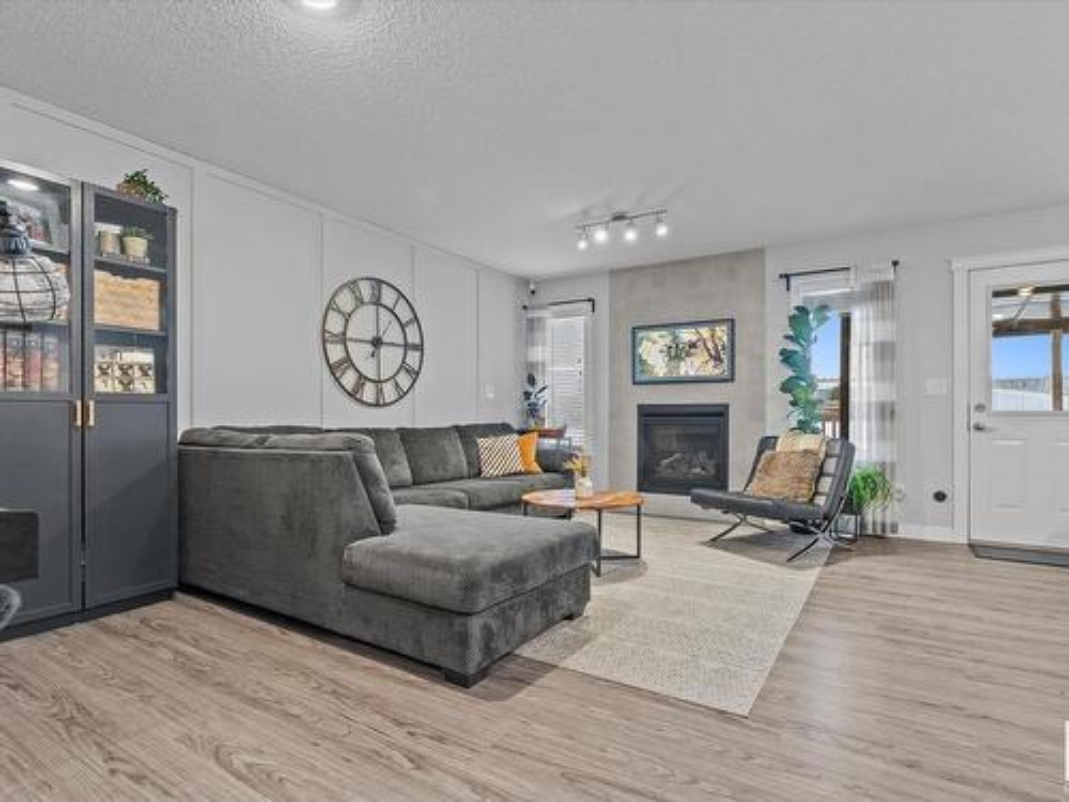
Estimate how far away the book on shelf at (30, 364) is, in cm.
271.7
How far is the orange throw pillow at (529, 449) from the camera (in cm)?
561.3
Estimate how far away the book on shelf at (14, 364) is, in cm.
266.6
